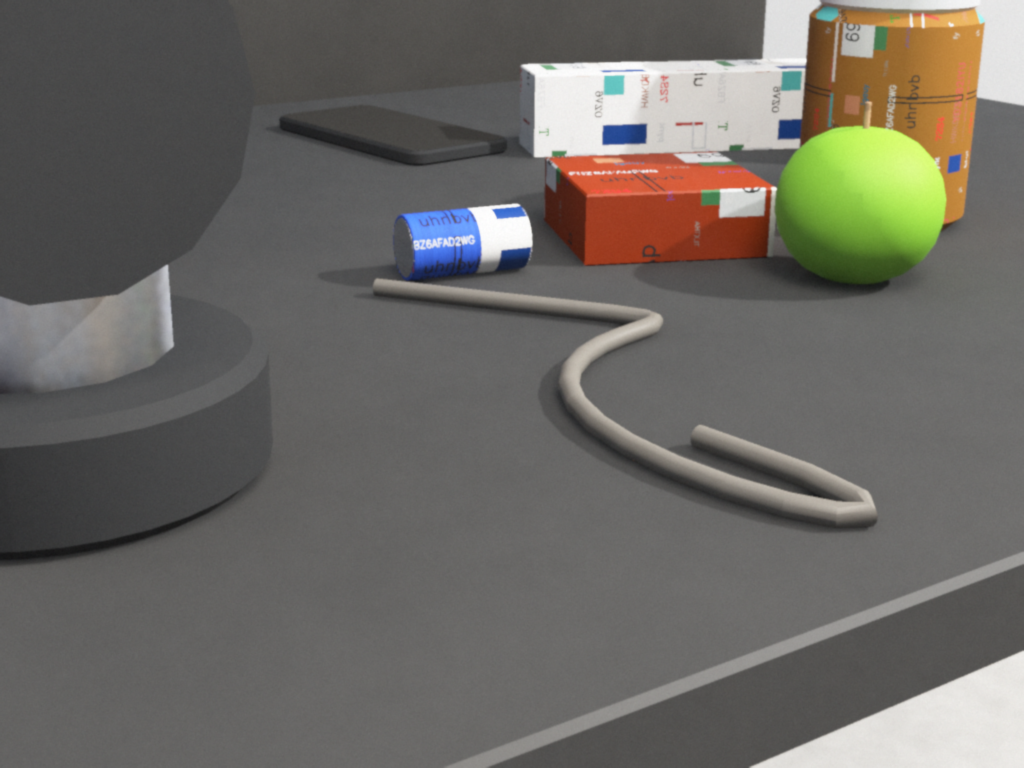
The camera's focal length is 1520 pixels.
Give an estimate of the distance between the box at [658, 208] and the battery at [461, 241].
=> 8.6 centimeters or so.
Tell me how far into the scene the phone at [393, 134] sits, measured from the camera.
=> Estimated at 84.6 centimeters.
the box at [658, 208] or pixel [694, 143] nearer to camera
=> the box at [658, 208]
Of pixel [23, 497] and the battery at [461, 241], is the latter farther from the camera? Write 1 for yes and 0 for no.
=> 1
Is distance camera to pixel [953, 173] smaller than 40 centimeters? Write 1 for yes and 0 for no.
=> 0
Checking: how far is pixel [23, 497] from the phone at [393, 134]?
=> Somewhere around 51.6 centimeters.
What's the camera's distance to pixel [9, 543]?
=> Somewhere near 36.4 centimeters.
